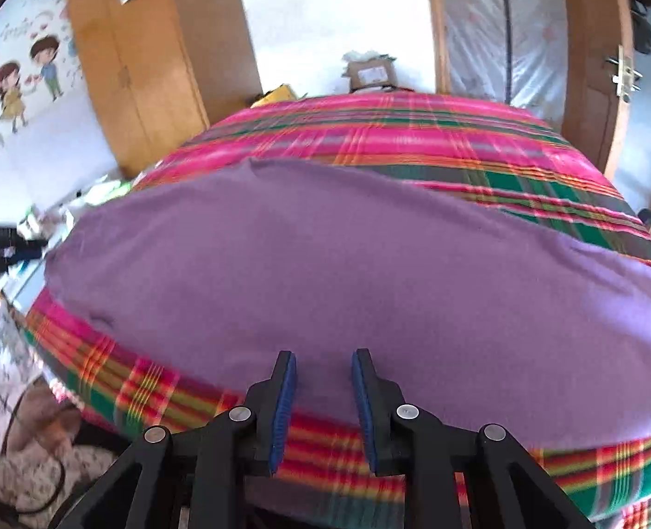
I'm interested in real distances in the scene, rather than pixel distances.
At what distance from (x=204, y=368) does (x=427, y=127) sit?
40.7 cm

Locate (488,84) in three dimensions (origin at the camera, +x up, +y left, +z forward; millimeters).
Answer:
(1071, -939, 1216)

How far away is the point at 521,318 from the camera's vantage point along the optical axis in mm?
120

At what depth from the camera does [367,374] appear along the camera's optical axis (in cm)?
9.8

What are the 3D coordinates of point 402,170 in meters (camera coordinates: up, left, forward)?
(0.095, -0.077, 0.269)

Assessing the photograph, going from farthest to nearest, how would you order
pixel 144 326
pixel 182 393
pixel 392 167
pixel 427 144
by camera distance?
1. pixel 427 144
2. pixel 392 167
3. pixel 144 326
4. pixel 182 393

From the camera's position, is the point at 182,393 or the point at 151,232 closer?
the point at 182,393

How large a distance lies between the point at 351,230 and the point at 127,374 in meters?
0.179

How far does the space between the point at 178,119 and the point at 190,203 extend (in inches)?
45.03

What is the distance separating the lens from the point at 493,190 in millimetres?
226

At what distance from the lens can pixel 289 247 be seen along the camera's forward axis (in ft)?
0.607

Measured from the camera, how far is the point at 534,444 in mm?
76

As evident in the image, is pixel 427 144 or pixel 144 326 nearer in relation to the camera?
pixel 144 326

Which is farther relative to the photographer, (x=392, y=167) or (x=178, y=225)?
(x=392, y=167)

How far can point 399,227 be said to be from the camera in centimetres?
18.4

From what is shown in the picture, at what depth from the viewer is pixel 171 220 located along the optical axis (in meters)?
0.243

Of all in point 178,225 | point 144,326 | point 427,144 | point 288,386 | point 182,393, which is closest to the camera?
point 288,386

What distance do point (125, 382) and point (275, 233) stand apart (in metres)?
0.147

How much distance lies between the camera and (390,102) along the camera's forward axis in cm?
51.0

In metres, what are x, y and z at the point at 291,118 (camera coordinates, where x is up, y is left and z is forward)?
(0.283, 0.066, 0.497)

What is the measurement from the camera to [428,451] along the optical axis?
0.057 meters

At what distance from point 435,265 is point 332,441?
0.109 metres

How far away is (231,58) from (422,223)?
4.798ft
